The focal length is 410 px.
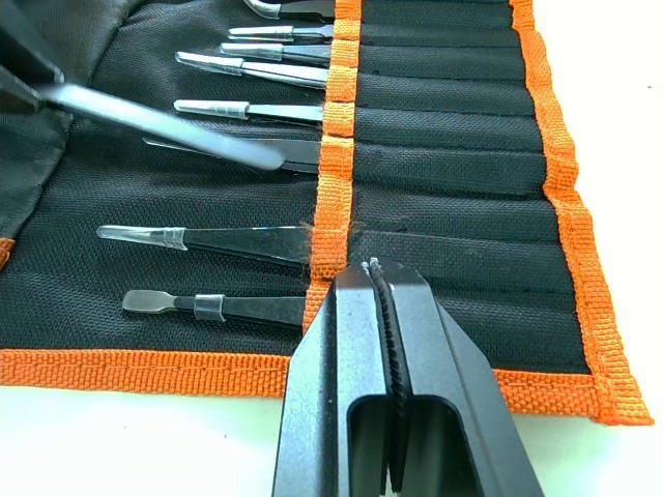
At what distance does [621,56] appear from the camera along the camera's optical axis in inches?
6.41

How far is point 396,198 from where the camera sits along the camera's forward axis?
5.06 inches

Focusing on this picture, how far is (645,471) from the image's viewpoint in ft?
0.314

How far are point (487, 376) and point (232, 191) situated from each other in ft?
0.312

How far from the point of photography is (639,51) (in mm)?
164

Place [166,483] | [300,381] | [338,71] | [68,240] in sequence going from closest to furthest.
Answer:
[300,381] < [166,483] < [68,240] < [338,71]

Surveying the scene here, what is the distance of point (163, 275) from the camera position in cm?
11.8

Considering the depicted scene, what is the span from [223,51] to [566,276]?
0.492 ft

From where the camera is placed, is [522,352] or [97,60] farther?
[97,60]

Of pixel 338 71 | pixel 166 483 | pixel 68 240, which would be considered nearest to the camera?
pixel 166 483

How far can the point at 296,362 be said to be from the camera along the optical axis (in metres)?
0.066

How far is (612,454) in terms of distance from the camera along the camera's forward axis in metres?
0.097

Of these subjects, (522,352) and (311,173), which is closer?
(522,352)

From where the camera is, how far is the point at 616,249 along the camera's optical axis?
0.122 m

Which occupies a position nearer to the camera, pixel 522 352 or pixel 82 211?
pixel 522 352

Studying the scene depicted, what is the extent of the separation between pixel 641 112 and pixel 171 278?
6.84 inches

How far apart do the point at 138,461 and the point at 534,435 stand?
3.81 inches

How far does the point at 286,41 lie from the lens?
168 millimetres

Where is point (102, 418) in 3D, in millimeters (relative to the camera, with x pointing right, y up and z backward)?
(-58, -44, -103)

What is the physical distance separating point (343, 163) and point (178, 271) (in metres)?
0.061

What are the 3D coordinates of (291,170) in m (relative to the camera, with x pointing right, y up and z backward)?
(-0.013, 0.025, -0.133)

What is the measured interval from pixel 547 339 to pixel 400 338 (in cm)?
6.0

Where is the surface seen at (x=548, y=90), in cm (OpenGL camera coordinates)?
(8.1, 5.8, -15.1)
